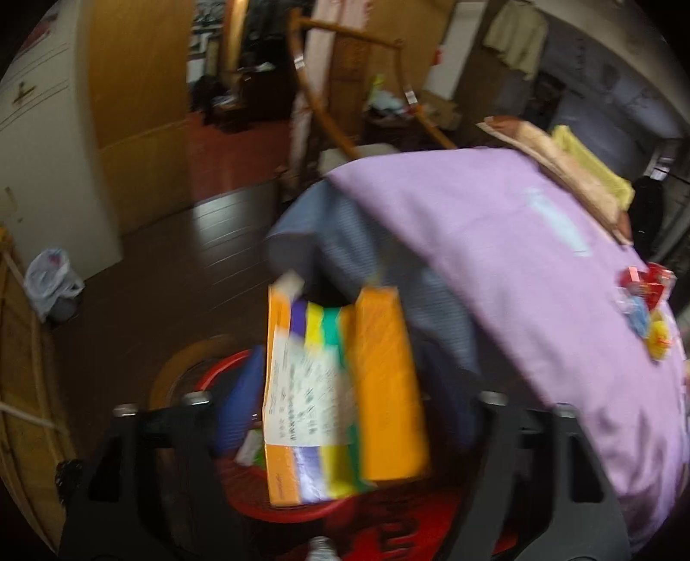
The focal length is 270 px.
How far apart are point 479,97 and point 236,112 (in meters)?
2.555

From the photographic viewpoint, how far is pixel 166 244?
108.1cm

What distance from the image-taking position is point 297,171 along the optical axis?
82.9 cm

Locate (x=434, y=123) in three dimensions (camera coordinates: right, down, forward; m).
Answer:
(0.782, -1.364, 1.989)

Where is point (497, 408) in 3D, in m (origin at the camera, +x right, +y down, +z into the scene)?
(0.046, 0.040, 0.064)

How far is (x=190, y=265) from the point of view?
3.404 ft

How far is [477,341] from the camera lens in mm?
155

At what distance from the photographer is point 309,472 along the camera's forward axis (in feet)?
0.252

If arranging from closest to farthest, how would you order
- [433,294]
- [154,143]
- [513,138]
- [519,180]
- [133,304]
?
1. [433,294]
2. [519,180]
3. [513,138]
4. [133,304]
5. [154,143]

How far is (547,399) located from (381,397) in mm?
132

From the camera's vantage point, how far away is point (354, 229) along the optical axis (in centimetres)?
20.4

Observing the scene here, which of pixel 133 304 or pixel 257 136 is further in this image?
pixel 257 136

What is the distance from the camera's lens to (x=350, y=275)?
0.207m

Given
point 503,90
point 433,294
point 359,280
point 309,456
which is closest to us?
point 309,456

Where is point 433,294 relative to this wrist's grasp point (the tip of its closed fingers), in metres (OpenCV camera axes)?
(0.058, -0.023, 0.038)

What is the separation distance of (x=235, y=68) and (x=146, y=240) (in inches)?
109.35

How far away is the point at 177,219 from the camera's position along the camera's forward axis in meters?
1.215

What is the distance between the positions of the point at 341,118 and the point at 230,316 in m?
0.842

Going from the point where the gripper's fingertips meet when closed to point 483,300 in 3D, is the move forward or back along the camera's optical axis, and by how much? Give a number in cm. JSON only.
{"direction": "forward", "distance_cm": 2.7}

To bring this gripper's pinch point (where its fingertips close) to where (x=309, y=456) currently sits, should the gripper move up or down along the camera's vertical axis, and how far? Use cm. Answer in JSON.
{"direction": "down", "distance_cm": 3.2}

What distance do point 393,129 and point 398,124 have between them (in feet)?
0.263

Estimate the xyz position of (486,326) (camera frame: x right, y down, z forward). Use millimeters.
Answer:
(90, 32, 152)

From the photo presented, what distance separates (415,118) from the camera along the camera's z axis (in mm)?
924

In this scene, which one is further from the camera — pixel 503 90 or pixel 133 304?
pixel 503 90

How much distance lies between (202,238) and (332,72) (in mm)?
945

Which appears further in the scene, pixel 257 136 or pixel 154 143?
pixel 257 136

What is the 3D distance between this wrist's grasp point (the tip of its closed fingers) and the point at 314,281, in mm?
192
